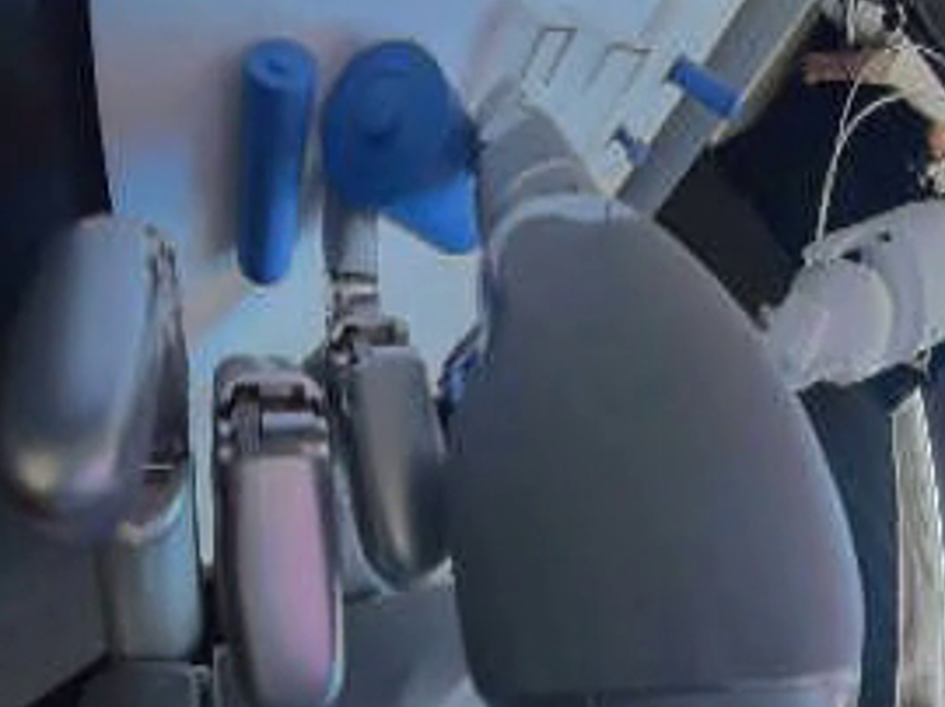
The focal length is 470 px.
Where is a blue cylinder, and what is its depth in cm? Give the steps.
Location: (271, 148)
Endpoints: (254, 281), (282, 41)
Size in pixels = √((282 − 254)² + (281 − 41)²) = 242 px
Real size ≈ 4.7 cm
Depth = focal length × real size ÷ size in pixels = 470 × 4.7 ÷ 242 = 9.1 cm
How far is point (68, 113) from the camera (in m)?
0.066
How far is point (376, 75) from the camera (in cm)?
10.6
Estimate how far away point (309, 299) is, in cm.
15.9
